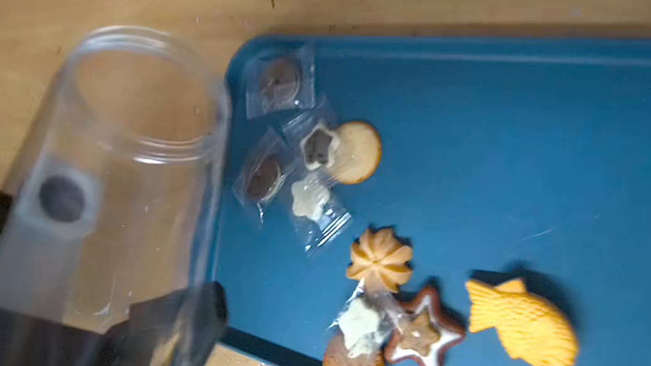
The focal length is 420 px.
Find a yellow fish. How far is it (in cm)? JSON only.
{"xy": [532, 327], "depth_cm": 22.4}
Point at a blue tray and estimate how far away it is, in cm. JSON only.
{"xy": [548, 171], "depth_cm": 23.9}
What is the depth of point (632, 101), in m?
0.22
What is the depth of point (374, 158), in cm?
27.9
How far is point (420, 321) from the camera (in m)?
0.25
